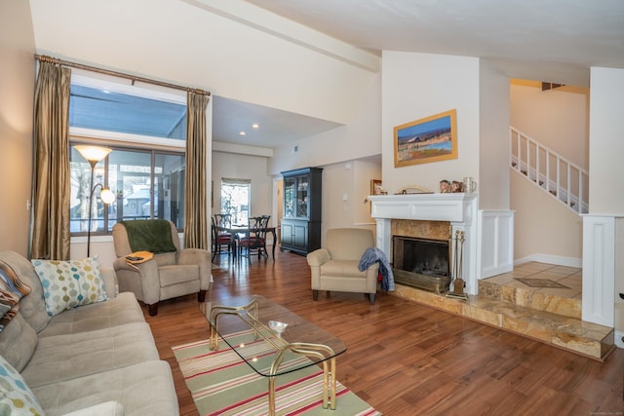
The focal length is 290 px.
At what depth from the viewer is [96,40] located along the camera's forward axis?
361cm

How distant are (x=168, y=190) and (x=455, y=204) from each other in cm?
442

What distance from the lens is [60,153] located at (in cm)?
357

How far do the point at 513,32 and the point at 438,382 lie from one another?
2.99 meters

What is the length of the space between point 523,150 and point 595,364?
431 cm

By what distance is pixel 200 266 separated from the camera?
365cm

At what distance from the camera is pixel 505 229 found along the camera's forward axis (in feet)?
13.0

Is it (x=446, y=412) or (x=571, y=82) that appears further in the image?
(x=571, y=82)

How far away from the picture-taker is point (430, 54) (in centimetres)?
403

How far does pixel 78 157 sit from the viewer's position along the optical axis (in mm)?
4125

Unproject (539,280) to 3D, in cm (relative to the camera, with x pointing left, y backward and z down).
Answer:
(-279, -356, 88)

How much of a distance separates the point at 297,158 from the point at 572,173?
565 cm

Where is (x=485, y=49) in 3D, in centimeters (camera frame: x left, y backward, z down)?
(-192, -323, -176)

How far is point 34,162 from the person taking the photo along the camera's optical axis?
3420mm

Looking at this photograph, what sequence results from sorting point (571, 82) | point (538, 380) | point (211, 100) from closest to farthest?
point (538, 380) → point (571, 82) → point (211, 100)

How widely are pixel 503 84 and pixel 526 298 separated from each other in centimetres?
278

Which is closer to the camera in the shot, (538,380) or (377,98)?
(538,380)

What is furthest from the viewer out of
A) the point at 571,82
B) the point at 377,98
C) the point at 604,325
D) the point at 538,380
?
the point at 377,98

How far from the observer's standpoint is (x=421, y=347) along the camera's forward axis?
252 centimetres

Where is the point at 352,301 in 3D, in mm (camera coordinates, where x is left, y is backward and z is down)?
(-517, -3715, 1196)

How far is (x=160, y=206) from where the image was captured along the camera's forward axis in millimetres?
4859

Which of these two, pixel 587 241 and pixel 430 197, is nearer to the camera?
pixel 587 241

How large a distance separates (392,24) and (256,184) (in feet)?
20.7
